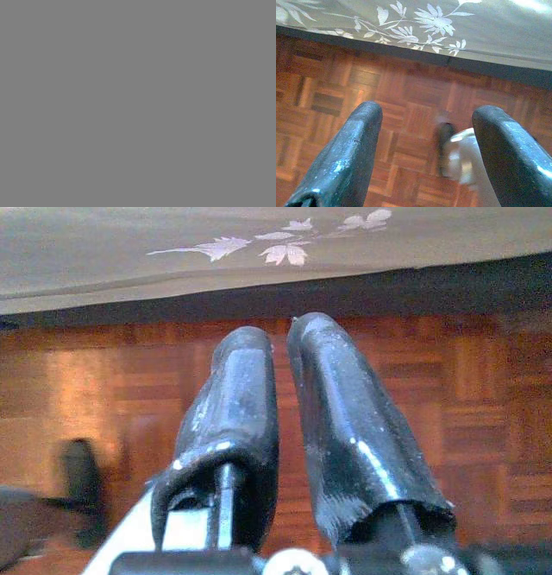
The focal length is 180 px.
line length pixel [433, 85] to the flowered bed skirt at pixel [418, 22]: 337 mm
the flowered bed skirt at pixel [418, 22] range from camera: 360 mm
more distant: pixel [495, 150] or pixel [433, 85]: pixel [433, 85]
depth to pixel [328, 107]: 720 mm
